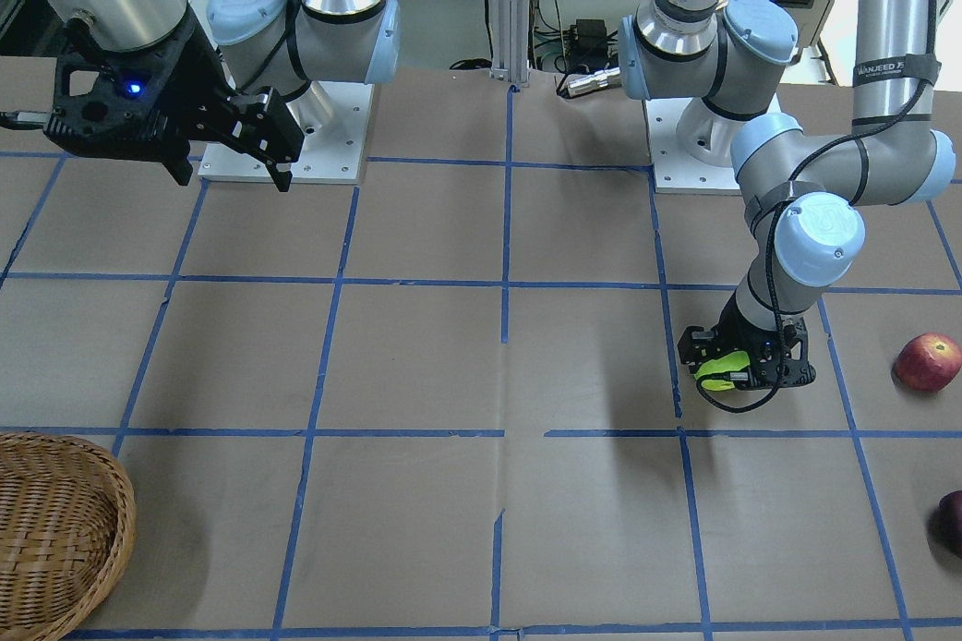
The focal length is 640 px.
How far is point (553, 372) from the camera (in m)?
0.903
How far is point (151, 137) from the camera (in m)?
0.414
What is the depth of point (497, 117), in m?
1.142
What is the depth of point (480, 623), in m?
0.739
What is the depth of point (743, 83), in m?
0.965
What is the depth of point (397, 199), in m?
1.040
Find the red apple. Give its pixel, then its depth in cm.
(925, 362), 87.0 cm
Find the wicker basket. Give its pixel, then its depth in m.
(49, 521), 0.750 m
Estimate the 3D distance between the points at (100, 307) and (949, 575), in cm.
118.8
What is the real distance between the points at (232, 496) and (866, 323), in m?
0.909
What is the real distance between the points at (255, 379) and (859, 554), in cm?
81.6
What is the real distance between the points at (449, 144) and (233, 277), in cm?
41.2
